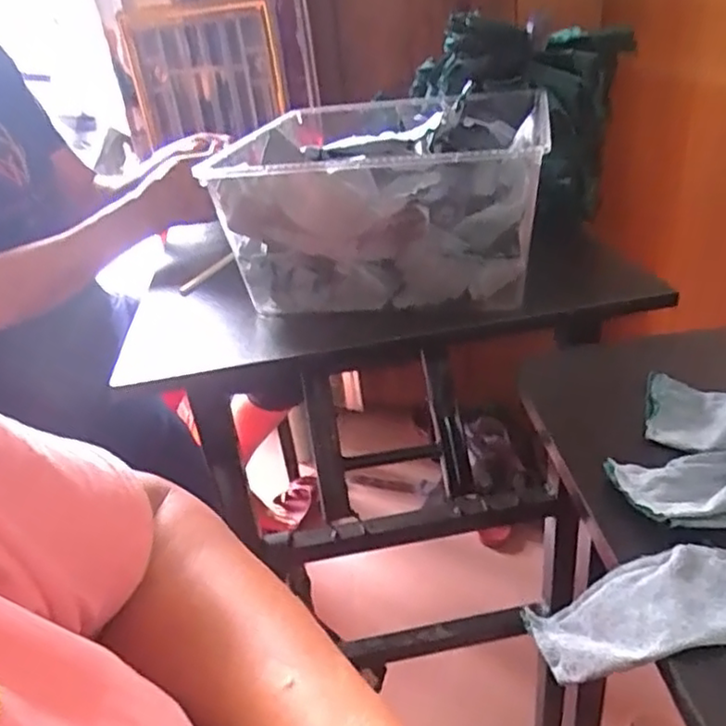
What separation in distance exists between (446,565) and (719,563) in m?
1.116

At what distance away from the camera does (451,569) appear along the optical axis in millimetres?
1383

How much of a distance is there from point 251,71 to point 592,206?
2.713 ft

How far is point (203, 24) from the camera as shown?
1.377 metres

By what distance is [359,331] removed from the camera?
0.619m

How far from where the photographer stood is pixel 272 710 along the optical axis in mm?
251

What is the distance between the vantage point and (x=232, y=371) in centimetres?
56.6

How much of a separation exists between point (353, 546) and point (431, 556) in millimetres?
732

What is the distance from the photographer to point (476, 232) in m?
0.626

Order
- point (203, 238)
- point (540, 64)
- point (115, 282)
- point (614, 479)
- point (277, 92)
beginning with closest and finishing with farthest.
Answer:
1. point (614, 479)
2. point (540, 64)
3. point (203, 238)
4. point (115, 282)
5. point (277, 92)

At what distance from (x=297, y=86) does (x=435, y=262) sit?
96.4 cm

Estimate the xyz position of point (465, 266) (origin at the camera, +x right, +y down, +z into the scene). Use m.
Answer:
(0.088, -0.083, 0.574)

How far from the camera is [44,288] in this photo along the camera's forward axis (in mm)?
927

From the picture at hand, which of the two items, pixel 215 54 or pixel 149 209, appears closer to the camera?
pixel 149 209

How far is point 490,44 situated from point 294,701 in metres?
0.762

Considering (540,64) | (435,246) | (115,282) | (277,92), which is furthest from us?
(277,92)

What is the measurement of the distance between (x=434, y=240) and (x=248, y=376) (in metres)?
0.199

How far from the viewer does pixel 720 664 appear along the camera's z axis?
0.947 feet

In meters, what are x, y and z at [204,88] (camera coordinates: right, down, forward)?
(-0.341, -0.590, 1.436)

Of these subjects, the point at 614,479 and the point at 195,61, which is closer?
the point at 614,479

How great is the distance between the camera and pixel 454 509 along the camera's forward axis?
0.723m

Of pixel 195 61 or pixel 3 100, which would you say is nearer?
pixel 3 100

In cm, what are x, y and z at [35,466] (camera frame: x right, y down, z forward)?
(-13.2, 4.2, 27.0)
